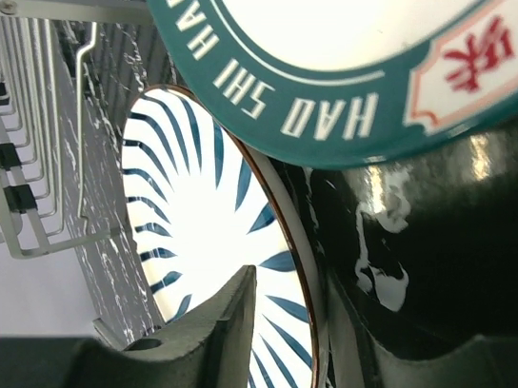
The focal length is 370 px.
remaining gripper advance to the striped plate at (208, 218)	5cm
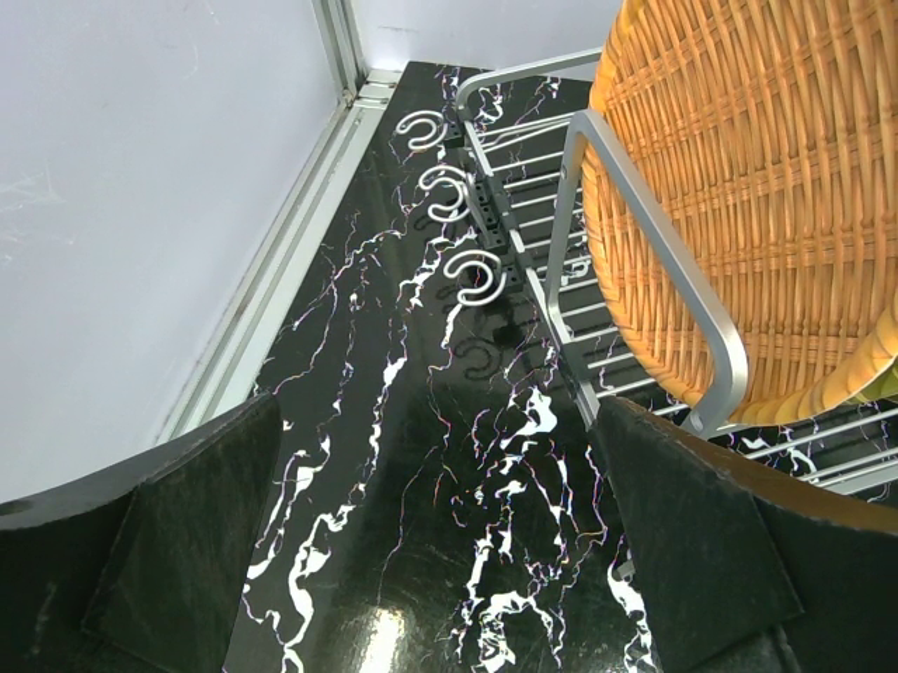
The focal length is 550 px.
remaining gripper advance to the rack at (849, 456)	11cm
